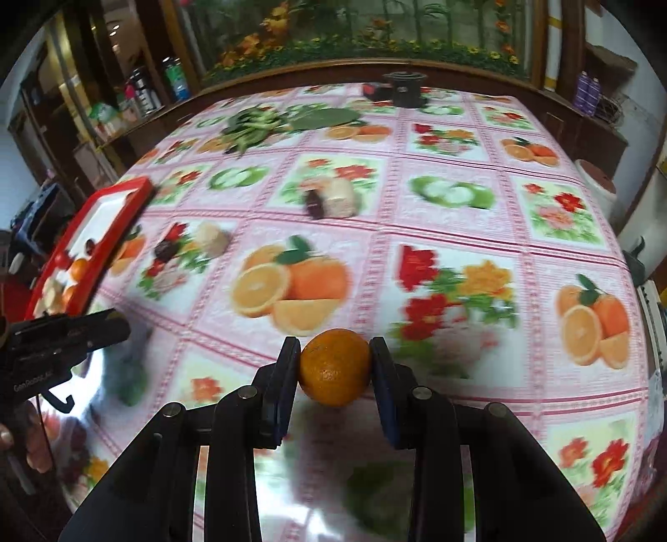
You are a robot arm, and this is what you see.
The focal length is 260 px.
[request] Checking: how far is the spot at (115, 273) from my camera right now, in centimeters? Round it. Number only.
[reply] 22
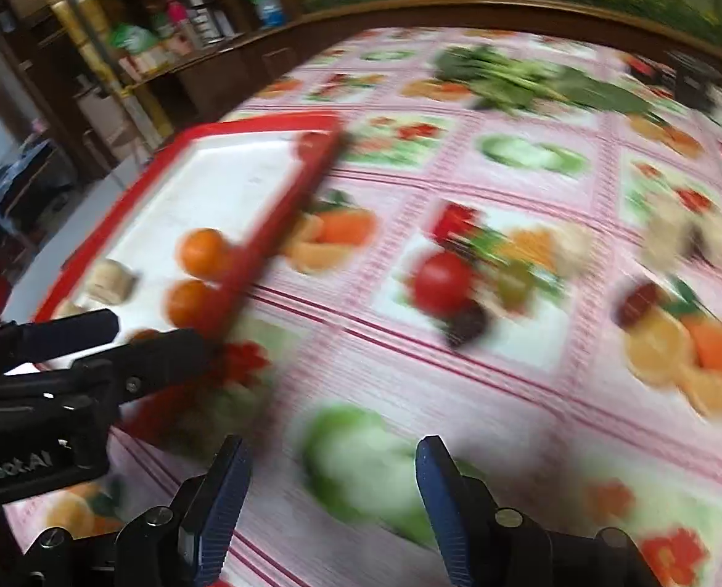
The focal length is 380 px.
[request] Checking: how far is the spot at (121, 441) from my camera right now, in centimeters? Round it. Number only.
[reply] 18
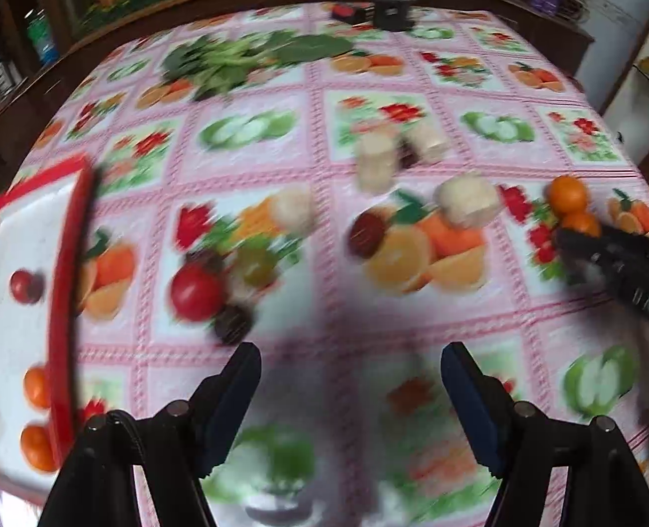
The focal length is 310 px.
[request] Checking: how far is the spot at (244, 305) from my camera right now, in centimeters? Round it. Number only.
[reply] 17
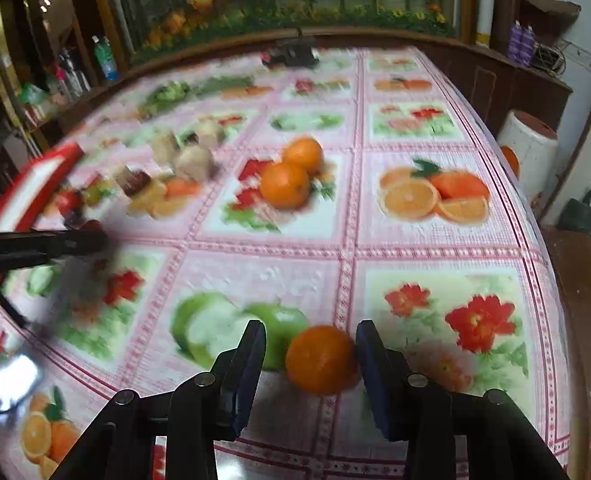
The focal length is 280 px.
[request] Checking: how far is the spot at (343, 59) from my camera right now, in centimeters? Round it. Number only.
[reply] 47
